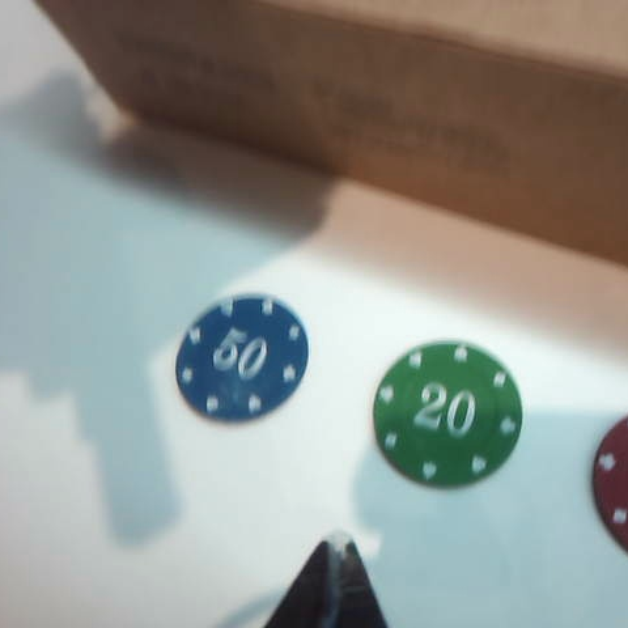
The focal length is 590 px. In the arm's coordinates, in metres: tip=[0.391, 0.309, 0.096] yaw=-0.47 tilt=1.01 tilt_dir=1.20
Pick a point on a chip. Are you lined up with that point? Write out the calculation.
Chip: at (448, 415)
Going straight down, the gripper lands at: (390, 563)
Gap right in the picture ~ 0.015 m
Gap up in the picture ~ 0.035 m
Picture right, in the arm's axes = (cos(yaw), sin(yaw)) = (cos(-0.47), sin(-0.47)) = (0.892, -0.453)
Picture up, in the arm's axes = (-sin(yaw), cos(yaw)) = (0.453, 0.892)
Move = gap right * picture right + gap up * picture up = 0.015 * (0.892, -0.453) + 0.035 * (0.453, 0.892) = (0.029, 0.024) m
Target = tip + move = (0.391, 0.309) + (0.029, 0.024) = (0.420, 0.333) m
Distance to move = sqrt(0.029**2 + 0.024**2) = 0.038 m
Lined up (within 0.02 m)? 0.038 >= 0.02, so no
